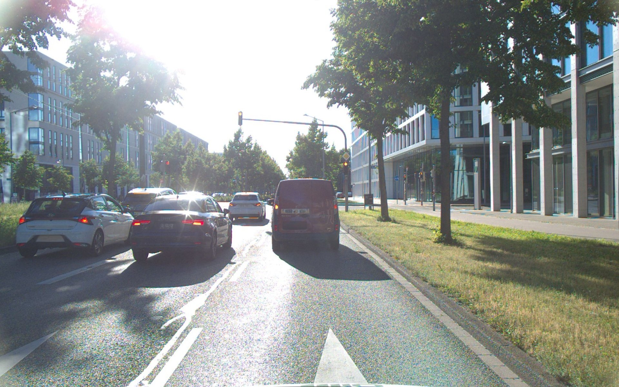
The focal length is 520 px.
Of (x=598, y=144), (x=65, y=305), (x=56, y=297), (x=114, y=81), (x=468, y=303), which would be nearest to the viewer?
(x=468, y=303)

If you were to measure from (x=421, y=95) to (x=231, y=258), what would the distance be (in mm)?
6281

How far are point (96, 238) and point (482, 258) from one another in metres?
8.65

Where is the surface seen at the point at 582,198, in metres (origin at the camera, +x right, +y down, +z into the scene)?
(14.09, 0.42, 27.35)

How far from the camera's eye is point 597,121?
2884 cm

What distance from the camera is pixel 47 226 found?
1175cm

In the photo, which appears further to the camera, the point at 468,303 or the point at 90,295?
the point at 90,295

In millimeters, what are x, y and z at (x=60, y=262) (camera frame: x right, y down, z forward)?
(-5709, 1548, 11711)

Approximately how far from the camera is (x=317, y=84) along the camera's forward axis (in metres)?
22.4

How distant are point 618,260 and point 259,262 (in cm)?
727

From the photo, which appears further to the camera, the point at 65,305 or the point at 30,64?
the point at 30,64

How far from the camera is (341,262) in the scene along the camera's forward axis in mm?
11092

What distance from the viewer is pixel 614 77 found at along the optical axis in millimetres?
23994

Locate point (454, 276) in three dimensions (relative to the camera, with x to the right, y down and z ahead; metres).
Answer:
(2.21, 1.30, 8.23)

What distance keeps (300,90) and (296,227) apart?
10.4m

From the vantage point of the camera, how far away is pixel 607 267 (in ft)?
30.4

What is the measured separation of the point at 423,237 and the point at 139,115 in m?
13.5

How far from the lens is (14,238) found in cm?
1409

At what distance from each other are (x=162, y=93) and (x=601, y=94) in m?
25.0

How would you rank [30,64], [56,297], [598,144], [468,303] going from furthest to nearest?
[598,144] → [30,64] → [56,297] → [468,303]

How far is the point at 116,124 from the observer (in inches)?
857

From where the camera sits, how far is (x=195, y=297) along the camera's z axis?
7508 mm

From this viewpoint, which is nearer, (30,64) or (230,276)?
(230,276)
